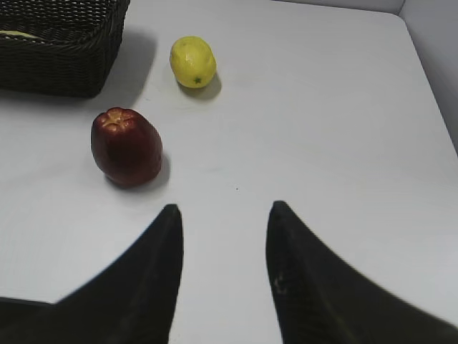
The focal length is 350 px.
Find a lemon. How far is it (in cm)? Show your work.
Position in the image: (192, 61)
Endpoints: (182, 37), (203, 88)
Size in the image = sqrt((203 - 182)^2 + (88 - 37)^2) = 55 px
Actual size: about 6.7 cm
Distance = focal length * actual size / size in the image = 350 * 6.7 / 55 = 42.6 cm
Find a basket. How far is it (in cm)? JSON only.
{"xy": [57, 51], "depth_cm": 36.9}
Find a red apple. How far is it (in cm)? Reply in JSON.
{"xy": [127, 146], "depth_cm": 31.8}
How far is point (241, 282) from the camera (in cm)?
30.2
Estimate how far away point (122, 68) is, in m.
0.47
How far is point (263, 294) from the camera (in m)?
0.30
